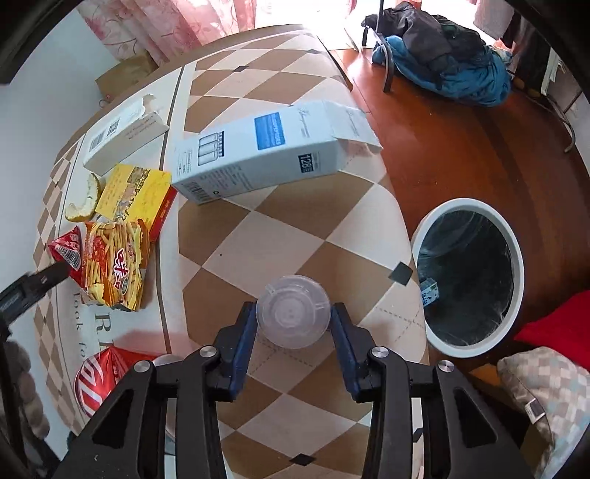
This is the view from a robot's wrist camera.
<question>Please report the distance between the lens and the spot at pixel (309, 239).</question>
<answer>139 mm</answer>
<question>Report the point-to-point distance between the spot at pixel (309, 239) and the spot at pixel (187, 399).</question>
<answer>109 mm</answer>
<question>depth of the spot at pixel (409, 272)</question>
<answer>128 mm</answer>
